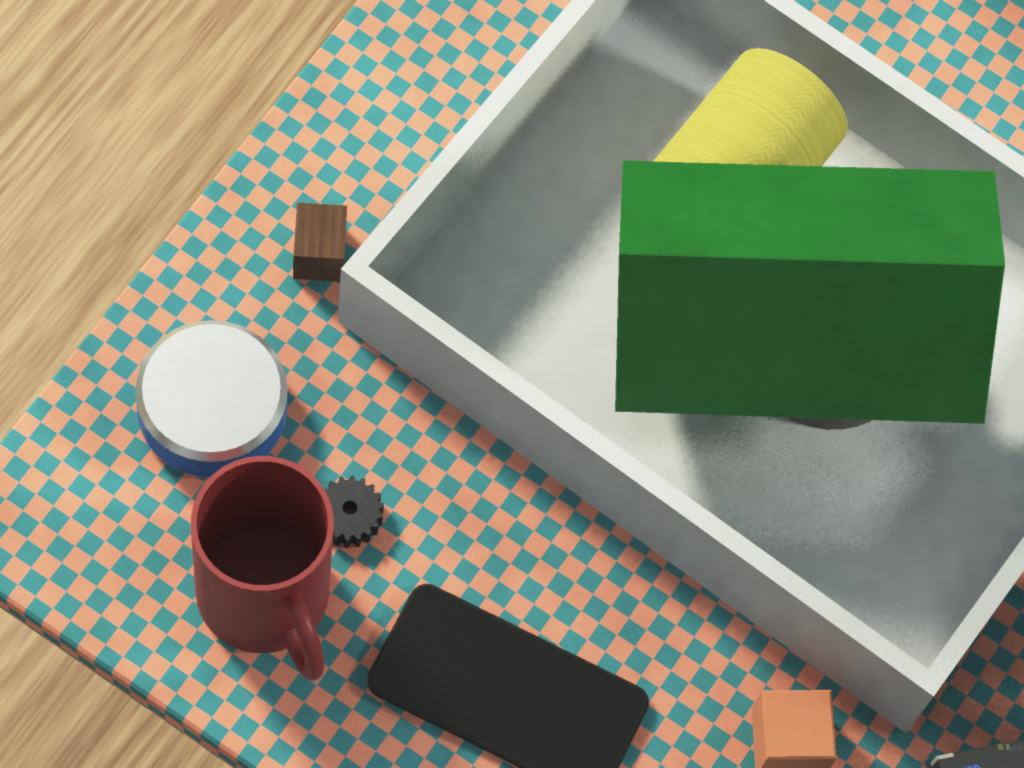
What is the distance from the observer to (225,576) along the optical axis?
1.561m

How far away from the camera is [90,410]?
5.609 ft

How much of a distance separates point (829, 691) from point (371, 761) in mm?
253

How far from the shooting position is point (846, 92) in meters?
1.779

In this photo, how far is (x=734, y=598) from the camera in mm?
1682

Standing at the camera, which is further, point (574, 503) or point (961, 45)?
point (961, 45)

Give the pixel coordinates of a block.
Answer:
[319, 241]

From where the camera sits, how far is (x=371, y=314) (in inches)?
66.83

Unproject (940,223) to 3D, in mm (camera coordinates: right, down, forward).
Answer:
(227, -85, 1595)

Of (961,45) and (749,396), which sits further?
(961,45)

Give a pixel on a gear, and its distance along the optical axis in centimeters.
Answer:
(362, 507), 168.5 centimeters

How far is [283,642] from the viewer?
1653 millimetres

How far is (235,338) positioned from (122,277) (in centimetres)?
78.6

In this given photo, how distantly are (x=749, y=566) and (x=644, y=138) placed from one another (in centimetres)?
30.2

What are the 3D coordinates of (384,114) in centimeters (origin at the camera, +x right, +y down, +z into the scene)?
(-7.6, -16.1, 179.4)

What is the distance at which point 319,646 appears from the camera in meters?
1.580

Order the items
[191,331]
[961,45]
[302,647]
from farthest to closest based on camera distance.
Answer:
1. [961,45]
2. [191,331]
3. [302,647]

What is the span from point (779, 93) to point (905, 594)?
0.293 m

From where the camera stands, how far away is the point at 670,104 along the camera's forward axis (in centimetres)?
180.7
